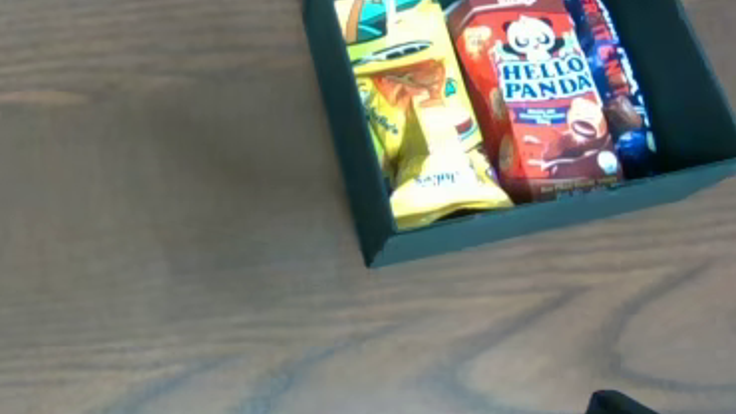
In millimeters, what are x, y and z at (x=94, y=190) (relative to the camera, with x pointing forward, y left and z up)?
(391, 174, 11)

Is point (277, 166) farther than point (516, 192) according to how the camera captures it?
Yes

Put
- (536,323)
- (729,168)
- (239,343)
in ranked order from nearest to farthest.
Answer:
(729,168)
(239,343)
(536,323)

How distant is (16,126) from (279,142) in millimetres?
174

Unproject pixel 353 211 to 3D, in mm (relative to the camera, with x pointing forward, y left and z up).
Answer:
(405, 11, -3)

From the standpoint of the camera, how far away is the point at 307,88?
1.408ft

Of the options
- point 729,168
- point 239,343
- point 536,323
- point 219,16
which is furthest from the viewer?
point 219,16

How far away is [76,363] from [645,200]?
0.341m

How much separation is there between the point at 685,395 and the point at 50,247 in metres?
0.387

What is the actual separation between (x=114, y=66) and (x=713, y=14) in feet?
1.362

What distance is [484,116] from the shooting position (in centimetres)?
39.8

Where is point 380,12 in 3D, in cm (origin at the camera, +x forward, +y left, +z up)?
(41.5, -0.7, 12.4)

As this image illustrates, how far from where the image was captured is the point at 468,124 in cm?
39.6

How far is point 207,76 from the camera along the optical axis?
42.3cm

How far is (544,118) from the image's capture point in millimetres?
384

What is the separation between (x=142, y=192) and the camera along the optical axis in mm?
395

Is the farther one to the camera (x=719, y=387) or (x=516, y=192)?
(x=719, y=387)

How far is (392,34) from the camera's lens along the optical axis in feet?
1.344

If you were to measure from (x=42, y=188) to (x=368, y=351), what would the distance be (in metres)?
0.228

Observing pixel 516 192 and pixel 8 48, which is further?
pixel 8 48

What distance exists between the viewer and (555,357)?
1.310 feet

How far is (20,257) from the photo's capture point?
1.227ft

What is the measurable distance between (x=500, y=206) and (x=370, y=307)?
0.325 feet
